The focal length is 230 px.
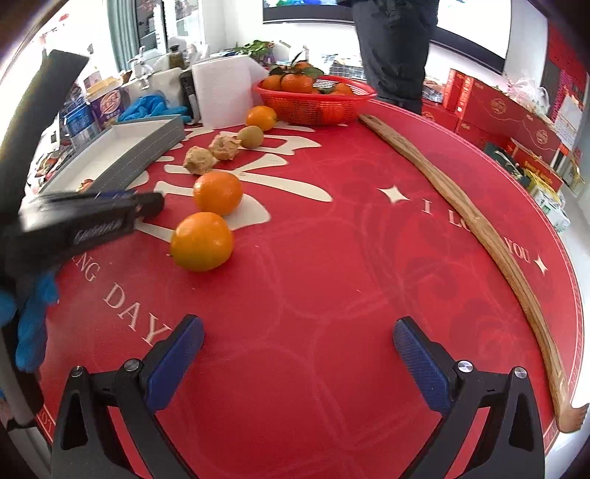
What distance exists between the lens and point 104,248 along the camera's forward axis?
144mm

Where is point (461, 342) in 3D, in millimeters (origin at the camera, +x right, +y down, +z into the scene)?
(99, 55, 104)

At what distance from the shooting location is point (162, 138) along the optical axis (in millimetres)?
216

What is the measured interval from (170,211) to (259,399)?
0.511 ft

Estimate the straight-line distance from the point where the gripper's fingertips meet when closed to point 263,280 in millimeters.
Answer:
29

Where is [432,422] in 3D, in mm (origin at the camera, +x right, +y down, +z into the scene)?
(71, 90, 78)

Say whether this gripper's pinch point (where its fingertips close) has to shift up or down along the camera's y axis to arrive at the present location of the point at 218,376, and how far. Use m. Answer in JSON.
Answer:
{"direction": "down", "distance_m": 0.026}

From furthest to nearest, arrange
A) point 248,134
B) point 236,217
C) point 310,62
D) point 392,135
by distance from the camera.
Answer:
point 310,62 → point 392,135 → point 248,134 → point 236,217

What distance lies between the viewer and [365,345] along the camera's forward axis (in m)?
0.11

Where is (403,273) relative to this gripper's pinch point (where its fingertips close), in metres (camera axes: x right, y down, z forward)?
(0.066, -0.023, 0.005)

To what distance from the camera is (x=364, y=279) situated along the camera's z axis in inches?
5.17

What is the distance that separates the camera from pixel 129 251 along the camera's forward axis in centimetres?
14.3

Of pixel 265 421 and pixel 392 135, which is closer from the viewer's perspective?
pixel 265 421

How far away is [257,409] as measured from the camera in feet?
0.29

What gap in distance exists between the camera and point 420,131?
280 millimetres

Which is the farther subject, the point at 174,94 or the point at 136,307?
the point at 174,94

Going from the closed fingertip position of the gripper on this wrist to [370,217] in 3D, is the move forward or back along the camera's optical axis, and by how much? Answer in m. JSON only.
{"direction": "forward", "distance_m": 0.032}

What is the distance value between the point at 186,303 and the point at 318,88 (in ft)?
1.00

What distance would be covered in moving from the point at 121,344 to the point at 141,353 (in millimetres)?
18

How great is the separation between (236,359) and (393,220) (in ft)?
0.47

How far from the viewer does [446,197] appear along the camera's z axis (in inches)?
6.91

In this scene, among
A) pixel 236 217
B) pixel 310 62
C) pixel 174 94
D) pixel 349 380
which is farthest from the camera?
pixel 310 62

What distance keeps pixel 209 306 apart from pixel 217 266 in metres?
0.02

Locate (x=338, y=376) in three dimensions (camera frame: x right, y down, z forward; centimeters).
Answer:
(2.0, 6.1, 9.9)

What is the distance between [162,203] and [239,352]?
0.14 metres

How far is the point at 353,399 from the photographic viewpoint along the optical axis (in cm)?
9.1

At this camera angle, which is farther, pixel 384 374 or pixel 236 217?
pixel 236 217
